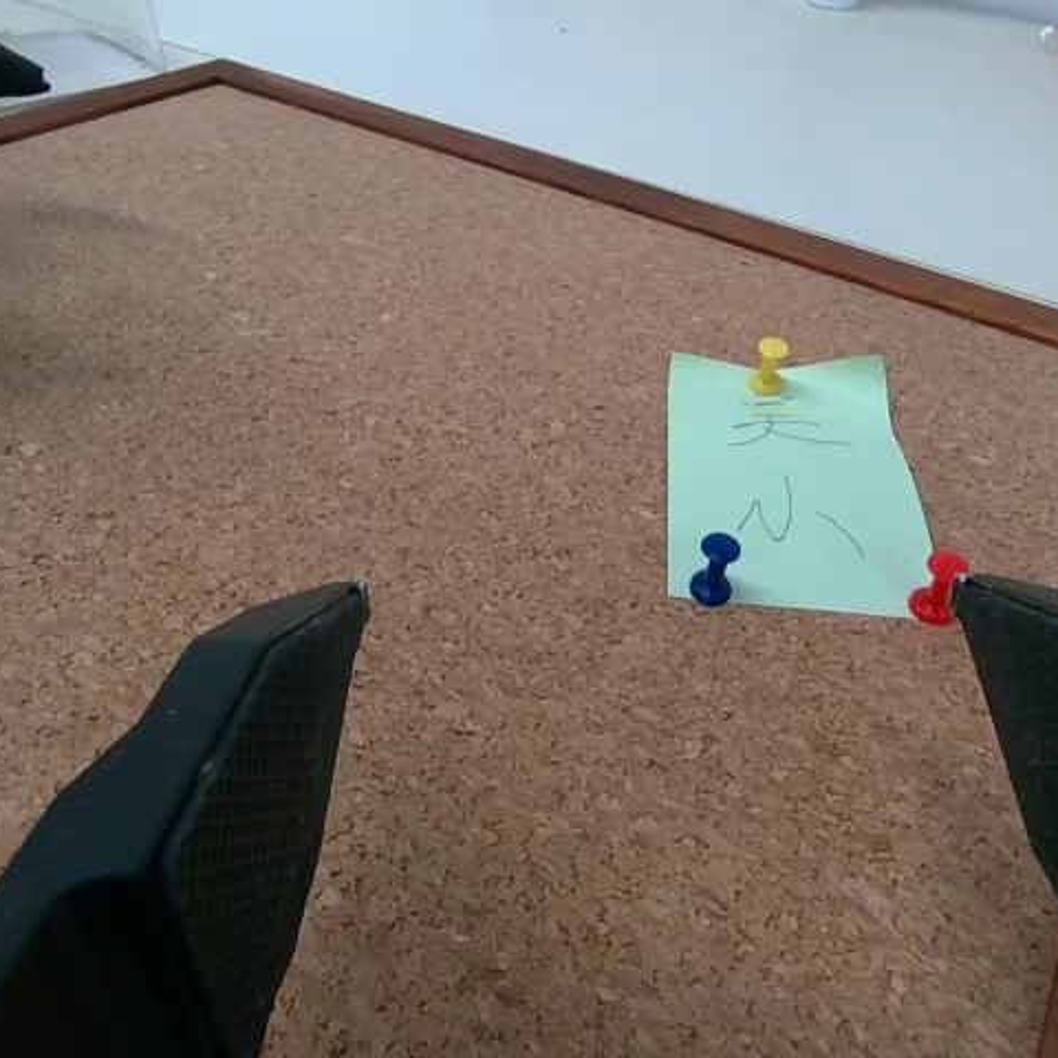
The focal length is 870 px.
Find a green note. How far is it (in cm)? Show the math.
Position in the image: (799, 488)
Edge pixels: (666, 478), (913, 478)
Span in the image = 913 - 666 = 247 px
Actual span ≈ 5.2 cm
Depth = focal length × actual span / span in the image = 870 × 5.2 / 247 = 18.3 cm
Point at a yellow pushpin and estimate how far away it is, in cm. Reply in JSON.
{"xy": [770, 362], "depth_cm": 19.5}
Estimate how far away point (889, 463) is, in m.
0.18
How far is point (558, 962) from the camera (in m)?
0.12
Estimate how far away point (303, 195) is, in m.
0.27
